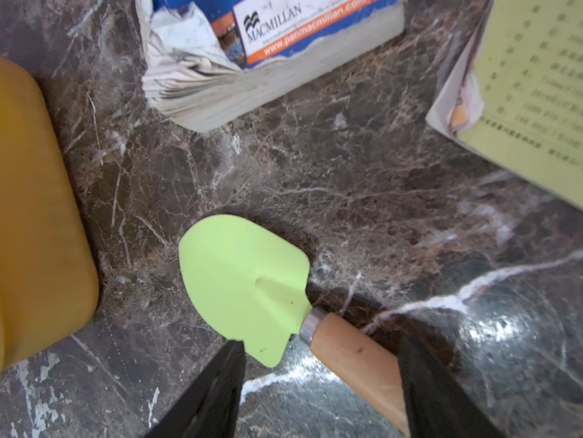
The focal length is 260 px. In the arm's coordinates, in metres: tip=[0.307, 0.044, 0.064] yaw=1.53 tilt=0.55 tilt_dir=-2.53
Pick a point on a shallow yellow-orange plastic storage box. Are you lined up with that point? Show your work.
Shallow yellow-orange plastic storage box: pixel (34, 275)
Where the gripper would land: (351, 301)
Gap right in the image ≈ -0.207 m
Gap up in the image ≈ 0.005 m
Image right, in the arm's axes = (cos(yaw), sin(yaw)) = (cos(1.53), sin(1.53)) = (0.041, 0.999)
Image up, in the arm's axes = (-sin(yaw), cos(yaw)) = (-0.999, 0.041)
Move = gap right · image right + gap up · image up = -0.207 · (0.041, 0.999) + 0.005 · (-0.999, 0.041) = (-0.013, -0.207) m
Goal = tip + move = (0.307, 0.044) + (-0.013, -0.207) = (0.294, -0.163) m
Distance to move = √((-0.013)² + (-0.207)²) = 0.207 m
Lined up (within 0.02 m)? 0.207 ≥ 0.02, so no
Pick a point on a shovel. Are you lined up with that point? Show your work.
Shovel: pixel (244, 270)
Where the gripper would land: (351, 301)
Gap right in the image ≈ -0.065 m
Gap up in the image ≈ 0.012 m
Image right, in the arm's axes = (cos(yaw), sin(yaw)) = (cos(1.53), sin(1.53)) = (0.041, 0.999)
Image up, in the arm's axes = (-sin(yaw), cos(yaw)) = (-0.999, 0.041)
Move = gap right · image right + gap up · image up = -0.065 · (0.041, 0.999) + 0.012 · (-0.999, 0.041) = (-0.015, -0.064) m
Goal = tip + move = (0.307, 0.044) + (-0.015, -0.064) = (0.292, -0.020) m
Distance to move = √((-0.015)² + (-0.064)²) = 0.066 m
Lined up (within 0.02 m)? 0.066 ≥ 0.02, so no
